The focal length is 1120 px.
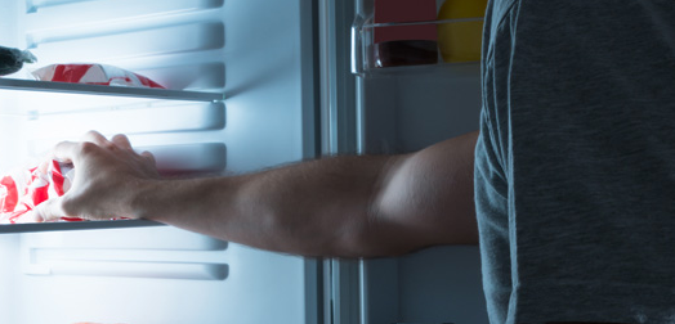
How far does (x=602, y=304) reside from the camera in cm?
50

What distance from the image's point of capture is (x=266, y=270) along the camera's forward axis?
5.76 feet

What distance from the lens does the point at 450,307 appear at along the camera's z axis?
1.65 meters

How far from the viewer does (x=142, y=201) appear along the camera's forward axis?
1575 mm

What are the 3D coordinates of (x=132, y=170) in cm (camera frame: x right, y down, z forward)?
(-31, 1, 167)

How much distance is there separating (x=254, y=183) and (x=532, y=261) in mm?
1056

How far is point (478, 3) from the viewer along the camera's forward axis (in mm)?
1454

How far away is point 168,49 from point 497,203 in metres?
1.30

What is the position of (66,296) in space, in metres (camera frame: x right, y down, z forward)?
(-0.48, 0.23, 1.99)

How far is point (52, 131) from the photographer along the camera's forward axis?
1.96 meters

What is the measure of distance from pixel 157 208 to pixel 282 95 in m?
0.28

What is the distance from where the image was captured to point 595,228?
1.65 feet

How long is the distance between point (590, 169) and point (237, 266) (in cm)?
133

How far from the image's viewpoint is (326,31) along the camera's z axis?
5.41 feet

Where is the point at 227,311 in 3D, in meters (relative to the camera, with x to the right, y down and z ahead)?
(-0.18, 0.24, 1.81)

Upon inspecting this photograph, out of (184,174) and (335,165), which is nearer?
(335,165)

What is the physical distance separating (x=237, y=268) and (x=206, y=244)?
0.24ft

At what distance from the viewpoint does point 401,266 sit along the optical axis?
1686mm

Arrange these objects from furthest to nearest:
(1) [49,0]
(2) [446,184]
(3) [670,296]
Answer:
(1) [49,0] → (2) [446,184] → (3) [670,296]

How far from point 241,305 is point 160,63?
0.43 meters

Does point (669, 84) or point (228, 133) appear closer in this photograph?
point (669, 84)

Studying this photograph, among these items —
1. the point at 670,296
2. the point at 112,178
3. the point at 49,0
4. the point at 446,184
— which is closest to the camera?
the point at 670,296
